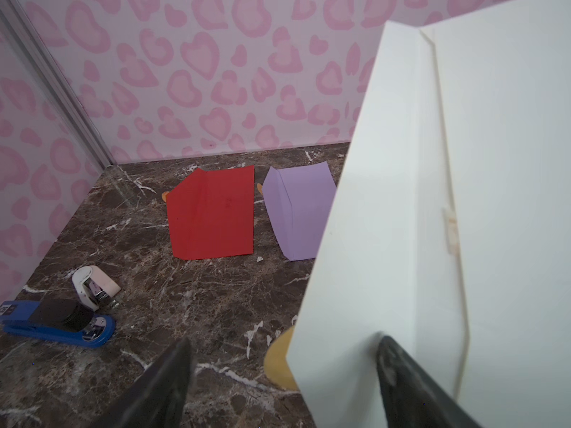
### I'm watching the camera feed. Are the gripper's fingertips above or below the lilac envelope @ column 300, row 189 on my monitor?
below

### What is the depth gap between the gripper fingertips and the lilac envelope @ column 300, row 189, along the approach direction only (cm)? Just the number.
37.4

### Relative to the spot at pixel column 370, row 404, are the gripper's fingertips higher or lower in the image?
higher

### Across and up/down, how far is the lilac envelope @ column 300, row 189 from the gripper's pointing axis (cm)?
right 3.6, then down 8.4

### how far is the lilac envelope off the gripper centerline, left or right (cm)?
right 3.6

